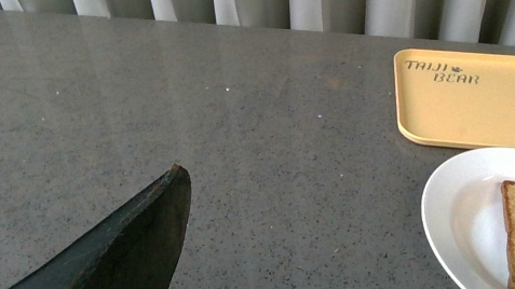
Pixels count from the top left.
(1) how far to strafe and how far to raise or lower to aim at the plate near (462,198)
Solution: 12.4 cm to the right and 22.0 cm down, then it's aligned.
(2) gripper pushed 10 cm where it points... still short of the plate near (462,198)?
Solution: Yep
